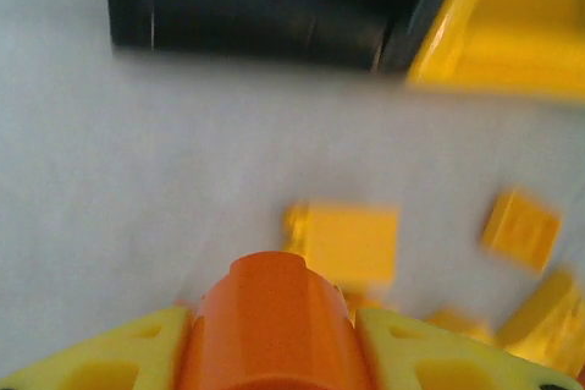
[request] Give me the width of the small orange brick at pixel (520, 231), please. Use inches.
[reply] The small orange brick at pixel (520, 231): about 1.3 inches.
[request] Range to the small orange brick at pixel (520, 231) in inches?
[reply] Depth: 9.2 inches.
